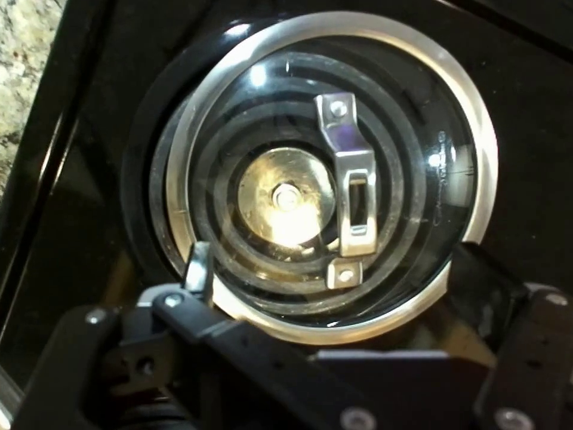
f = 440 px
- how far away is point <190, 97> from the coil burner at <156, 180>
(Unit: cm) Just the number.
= 5
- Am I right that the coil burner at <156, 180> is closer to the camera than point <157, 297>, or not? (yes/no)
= No
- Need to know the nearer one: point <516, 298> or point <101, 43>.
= point <516, 298>
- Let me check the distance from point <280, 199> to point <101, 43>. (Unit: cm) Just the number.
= 12
